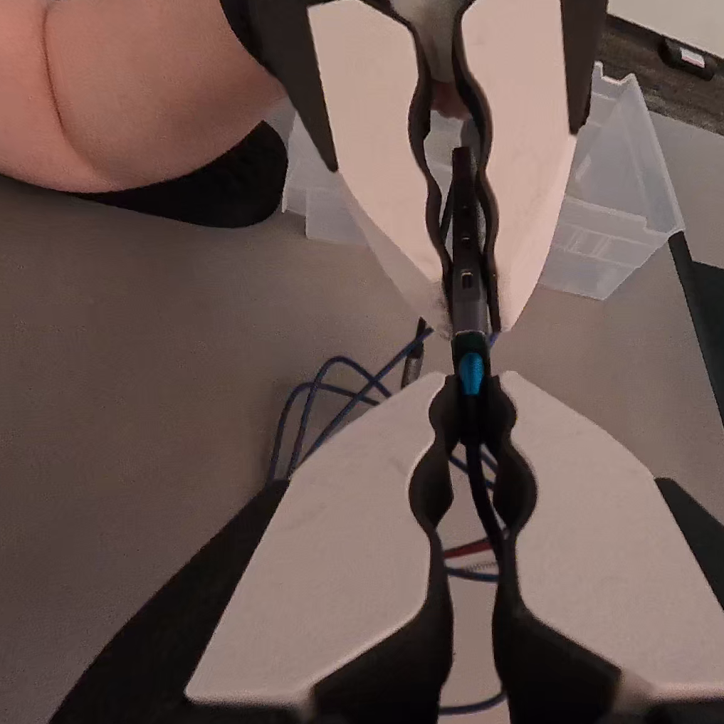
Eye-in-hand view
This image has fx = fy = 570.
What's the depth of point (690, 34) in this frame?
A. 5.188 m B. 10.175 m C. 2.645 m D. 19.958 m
C. 2.645 m

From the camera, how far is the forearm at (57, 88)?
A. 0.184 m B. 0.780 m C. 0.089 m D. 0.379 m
D. 0.379 m

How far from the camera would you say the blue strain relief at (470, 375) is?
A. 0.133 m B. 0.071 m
A. 0.133 m

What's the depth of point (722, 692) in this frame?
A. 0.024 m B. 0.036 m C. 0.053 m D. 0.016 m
C. 0.053 m

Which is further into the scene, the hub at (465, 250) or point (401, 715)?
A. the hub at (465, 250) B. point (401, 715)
A. the hub at (465, 250)

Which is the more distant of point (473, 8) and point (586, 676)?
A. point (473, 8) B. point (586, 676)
A. point (473, 8)

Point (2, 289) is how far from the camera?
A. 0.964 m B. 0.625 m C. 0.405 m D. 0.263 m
C. 0.405 m

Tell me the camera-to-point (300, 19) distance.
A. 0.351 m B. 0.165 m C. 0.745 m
B. 0.165 m

